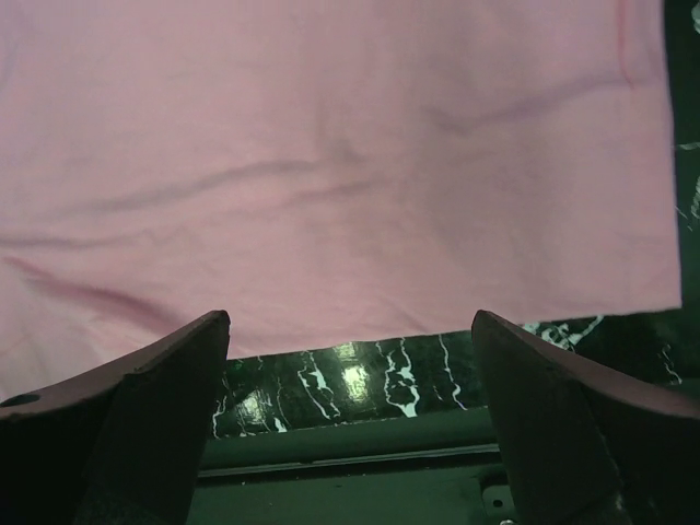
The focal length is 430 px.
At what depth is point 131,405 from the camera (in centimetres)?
8.5

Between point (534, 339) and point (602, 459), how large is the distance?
0.142 ft

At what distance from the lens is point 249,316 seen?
319 mm

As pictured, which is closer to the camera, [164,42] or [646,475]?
[646,475]

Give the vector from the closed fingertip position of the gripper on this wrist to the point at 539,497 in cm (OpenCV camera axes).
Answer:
(4.5, 3.4, -5.1)

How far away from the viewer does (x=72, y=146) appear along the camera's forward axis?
0.322 m

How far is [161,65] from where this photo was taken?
0.948 ft

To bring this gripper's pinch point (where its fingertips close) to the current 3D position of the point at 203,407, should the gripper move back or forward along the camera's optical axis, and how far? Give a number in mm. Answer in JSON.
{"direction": "back", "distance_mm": 24}

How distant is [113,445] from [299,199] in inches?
8.79

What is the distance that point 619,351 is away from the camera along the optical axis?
0.856 ft

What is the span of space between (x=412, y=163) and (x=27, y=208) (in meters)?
0.314

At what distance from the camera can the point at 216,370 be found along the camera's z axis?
0.137 meters

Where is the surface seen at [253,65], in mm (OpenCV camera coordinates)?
(-65, -130, 274)

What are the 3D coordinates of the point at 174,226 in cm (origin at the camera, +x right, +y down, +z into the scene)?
(-13.3, -3.0, 31.6)

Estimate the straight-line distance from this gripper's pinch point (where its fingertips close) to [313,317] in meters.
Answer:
0.160

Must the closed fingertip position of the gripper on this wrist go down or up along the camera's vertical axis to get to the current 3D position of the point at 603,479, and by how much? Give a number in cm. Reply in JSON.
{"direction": "down", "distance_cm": 1.7}

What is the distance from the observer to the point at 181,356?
10.9 cm

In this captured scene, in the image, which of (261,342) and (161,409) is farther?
(261,342)

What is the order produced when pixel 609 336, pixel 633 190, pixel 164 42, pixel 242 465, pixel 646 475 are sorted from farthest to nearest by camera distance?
pixel 242 465 > pixel 164 42 > pixel 609 336 > pixel 633 190 > pixel 646 475

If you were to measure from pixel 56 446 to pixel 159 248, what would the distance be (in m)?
0.283

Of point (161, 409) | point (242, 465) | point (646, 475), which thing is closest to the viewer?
point (646, 475)

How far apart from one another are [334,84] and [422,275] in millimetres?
132

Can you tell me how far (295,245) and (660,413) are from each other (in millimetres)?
252

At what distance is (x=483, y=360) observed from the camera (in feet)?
0.455

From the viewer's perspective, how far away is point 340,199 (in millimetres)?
281

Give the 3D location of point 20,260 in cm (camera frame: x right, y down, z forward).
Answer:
(-28.5, -0.5, 36.1)
